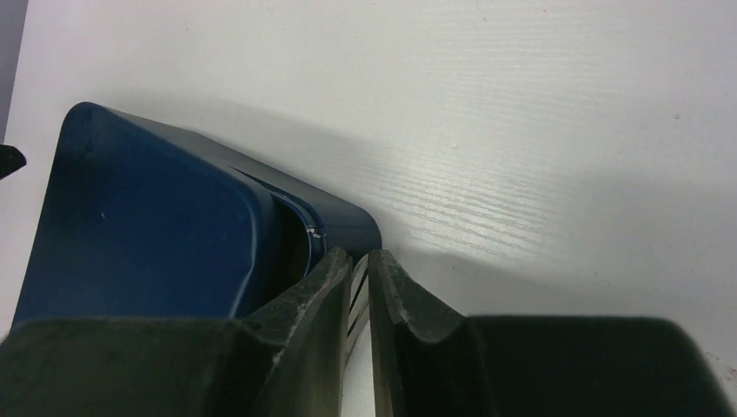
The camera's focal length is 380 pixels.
[request] What depth does the camera see point (276, 82) at? Roughly is fine. Write numbers in words.
[reply] Nine inches.
[request] How far away does point (601, 25) sit from the point where this was shot? Roughly is fine. Write numbers in words.
[reply] Six inches.
[request] Point (414, 236) vs point (621, 198), which is nearer the lens?
[reply] Point (621, 198).
